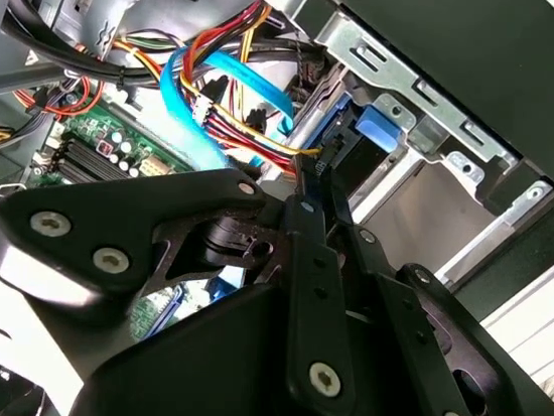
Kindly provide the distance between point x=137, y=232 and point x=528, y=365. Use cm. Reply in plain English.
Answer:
~43.7 cm
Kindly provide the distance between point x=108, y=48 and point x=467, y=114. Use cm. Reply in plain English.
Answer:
~21.3 cm
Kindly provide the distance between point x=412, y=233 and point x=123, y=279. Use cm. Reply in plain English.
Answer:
~21.3 cm
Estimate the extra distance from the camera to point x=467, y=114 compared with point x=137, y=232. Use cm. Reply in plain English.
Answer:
That's about 5.5 cm.
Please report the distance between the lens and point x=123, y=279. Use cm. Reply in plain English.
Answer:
About 6.8 cm.
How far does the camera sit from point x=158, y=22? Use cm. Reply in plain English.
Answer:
28.9 cm, roughly.
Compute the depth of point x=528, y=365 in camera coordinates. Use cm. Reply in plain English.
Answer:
The depth is 38.2 cm.
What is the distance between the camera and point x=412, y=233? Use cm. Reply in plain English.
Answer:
Roughly 25.0 cm.
